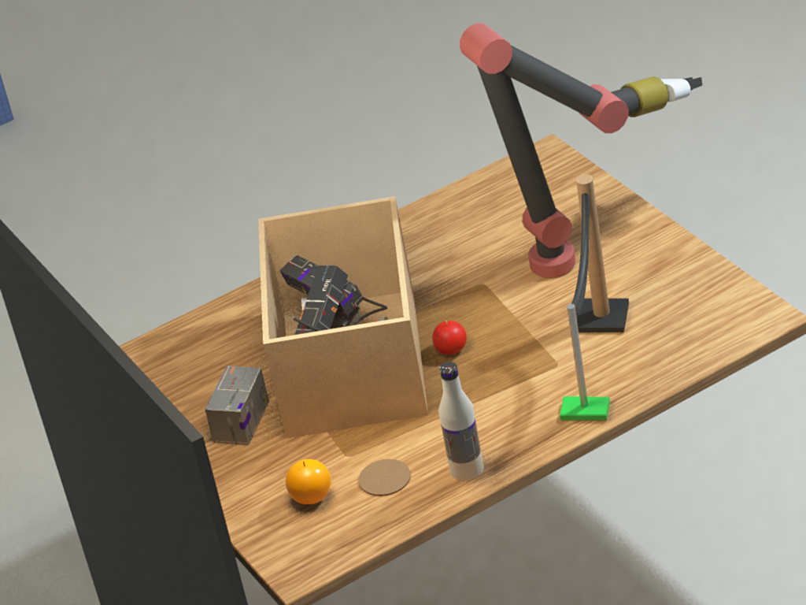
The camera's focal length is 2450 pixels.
How much deeper does the point at <255, 272> sit in the image than the box at <237, 405>, in m? Tell me briefly.
The front-to-back separation from the box at <237, 405> back to the point at <255, 272> is 1.62 m.

What's the depth to the coaster at <384, 477>, in m? Tell me briefly.
Seen from the camera, the coaster at <384, 477> lies at a depth of 4.28 m.

The point at <372, 392>: less than 7 m from camera? True or false?
true

Along the viewing direction, how far away is the point at <338, 380>, in m? Tell me briefly.
The point at <338, 380> is at a depth of 4.34 m.

The point at <522, 432> is how far from the camera, in m? Tell me briefly.
The camera is separated from the point at <522, 432> by 4.33 m.

